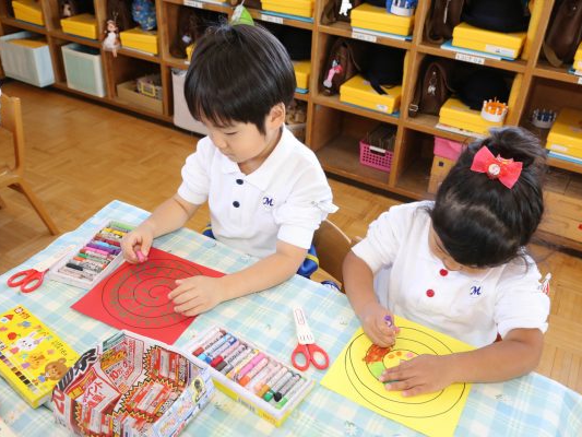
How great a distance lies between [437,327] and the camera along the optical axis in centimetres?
112

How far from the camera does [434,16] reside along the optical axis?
7.22ft

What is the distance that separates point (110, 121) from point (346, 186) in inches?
61.6

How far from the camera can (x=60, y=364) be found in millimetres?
851

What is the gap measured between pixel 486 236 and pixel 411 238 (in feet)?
0.82

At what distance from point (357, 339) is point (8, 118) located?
5.04 feet

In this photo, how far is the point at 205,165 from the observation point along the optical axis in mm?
1282

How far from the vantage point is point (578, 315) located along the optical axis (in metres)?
1.97

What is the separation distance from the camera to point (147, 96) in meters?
3.26

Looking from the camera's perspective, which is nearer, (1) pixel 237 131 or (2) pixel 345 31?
(1) pixel 237 131

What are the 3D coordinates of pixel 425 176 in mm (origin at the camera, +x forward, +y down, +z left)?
(2643, -208, -664)

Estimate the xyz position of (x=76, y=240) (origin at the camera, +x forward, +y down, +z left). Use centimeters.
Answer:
(113, 5, 45)

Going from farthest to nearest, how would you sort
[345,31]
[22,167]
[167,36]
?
1. [167,36]
2. [345,31]
3. [22,167]

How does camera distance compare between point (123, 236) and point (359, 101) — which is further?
point (359, 101)

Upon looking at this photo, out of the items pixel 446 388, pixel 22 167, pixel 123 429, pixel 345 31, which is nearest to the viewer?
pixel 123 429

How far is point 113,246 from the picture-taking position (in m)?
1.10

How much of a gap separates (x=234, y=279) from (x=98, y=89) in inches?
108

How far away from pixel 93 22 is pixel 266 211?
2.55 meters

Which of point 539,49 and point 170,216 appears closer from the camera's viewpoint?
point 170,216

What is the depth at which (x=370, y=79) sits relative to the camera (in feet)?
8.07

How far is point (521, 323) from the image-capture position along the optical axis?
3.10ft

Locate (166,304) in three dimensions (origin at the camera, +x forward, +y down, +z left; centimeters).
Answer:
(99, 16, 23)

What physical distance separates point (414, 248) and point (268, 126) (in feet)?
1.30
